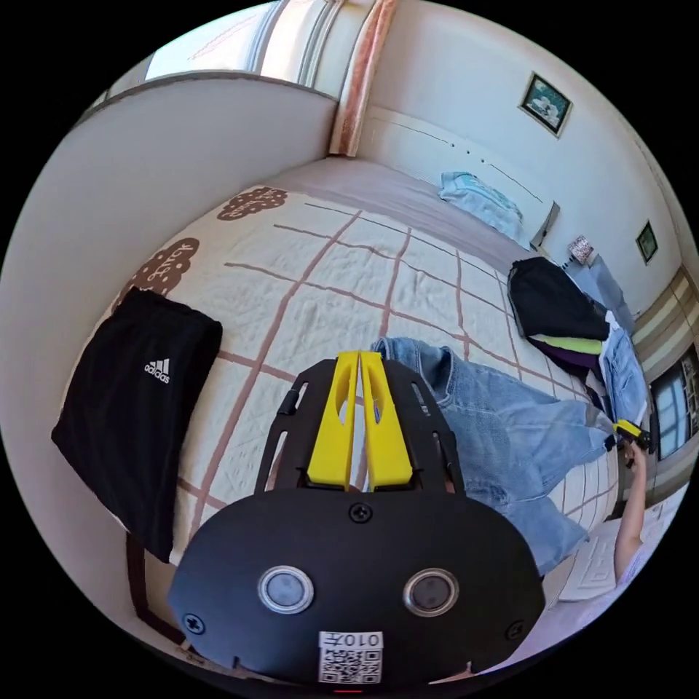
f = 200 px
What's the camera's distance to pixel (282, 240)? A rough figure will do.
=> Estimated at 18 in.
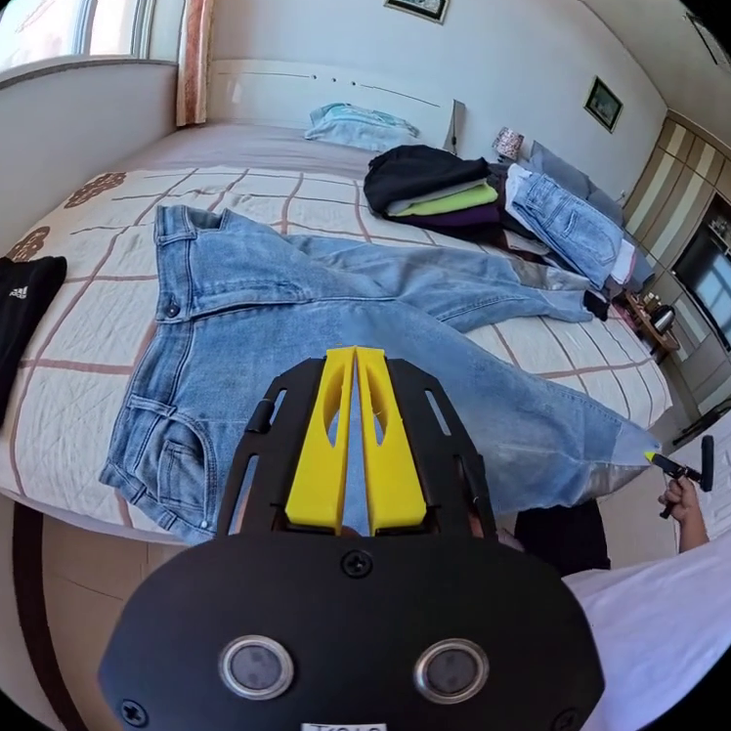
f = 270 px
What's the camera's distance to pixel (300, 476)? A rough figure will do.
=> Estimated at 3 in.
